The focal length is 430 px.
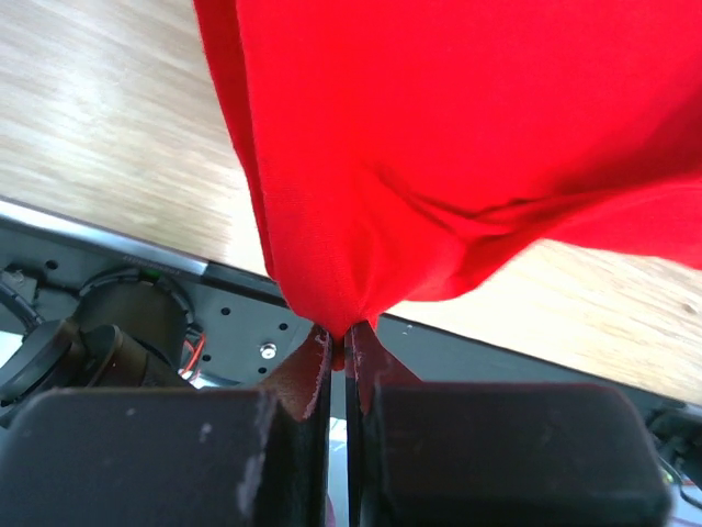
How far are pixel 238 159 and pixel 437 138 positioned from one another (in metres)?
0.118

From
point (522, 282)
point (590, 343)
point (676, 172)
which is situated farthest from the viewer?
point (590, 343)

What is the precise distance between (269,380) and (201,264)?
0.665 ft

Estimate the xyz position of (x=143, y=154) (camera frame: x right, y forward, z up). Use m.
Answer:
(-0.114, 0.234, 0.061)

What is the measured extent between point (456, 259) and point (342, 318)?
18.0 cm

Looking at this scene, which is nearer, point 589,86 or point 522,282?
point 589,86

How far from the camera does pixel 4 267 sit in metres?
0.244

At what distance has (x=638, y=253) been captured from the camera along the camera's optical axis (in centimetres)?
33.5

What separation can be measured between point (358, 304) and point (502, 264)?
0.171 meters

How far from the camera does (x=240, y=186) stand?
0.253 metres

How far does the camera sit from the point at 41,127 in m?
0.218

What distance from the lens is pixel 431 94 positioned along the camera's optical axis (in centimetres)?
24.6

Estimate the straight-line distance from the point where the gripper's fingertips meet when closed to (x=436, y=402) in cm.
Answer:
11.6

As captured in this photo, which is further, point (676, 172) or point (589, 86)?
point (676, 172)

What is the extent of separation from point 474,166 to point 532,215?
2.23 inches

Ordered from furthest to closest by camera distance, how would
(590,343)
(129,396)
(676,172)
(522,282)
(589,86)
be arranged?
(590,343) → (522,282) → (676,172) → (589,86) → (129,396)

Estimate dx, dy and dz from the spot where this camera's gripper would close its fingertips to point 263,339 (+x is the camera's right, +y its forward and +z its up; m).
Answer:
(-0.058, 0.152, -0.033)

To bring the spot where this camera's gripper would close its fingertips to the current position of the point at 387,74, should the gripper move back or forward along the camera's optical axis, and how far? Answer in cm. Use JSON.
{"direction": "forward", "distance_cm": 8.4}

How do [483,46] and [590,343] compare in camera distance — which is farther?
[590,343]

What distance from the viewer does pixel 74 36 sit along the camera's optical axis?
0.665ft

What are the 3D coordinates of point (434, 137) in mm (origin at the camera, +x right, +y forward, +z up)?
(50, 260, 77)

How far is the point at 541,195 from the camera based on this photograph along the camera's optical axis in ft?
0.959

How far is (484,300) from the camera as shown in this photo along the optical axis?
1.090 ft

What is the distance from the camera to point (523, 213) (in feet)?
0.956

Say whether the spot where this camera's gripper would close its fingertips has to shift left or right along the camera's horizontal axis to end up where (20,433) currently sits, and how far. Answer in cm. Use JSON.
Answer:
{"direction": "left", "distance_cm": 2.2}

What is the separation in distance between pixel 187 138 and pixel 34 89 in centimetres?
7.3

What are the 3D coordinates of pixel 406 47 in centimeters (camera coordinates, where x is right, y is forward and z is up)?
(2.9, 22.9, 11.6)
